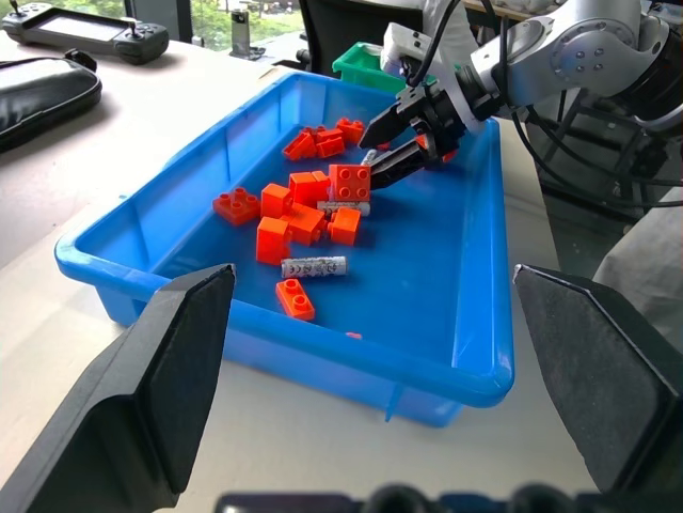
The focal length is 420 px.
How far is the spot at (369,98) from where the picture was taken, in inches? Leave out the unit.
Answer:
18.0
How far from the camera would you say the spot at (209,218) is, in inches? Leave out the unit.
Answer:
12.9
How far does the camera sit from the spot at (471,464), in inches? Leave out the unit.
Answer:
8.4
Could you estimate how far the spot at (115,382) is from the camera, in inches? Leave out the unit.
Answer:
2.4
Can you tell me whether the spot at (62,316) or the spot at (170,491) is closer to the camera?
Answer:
spot at (170,491)
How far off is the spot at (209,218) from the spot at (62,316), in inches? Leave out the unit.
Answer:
4.8
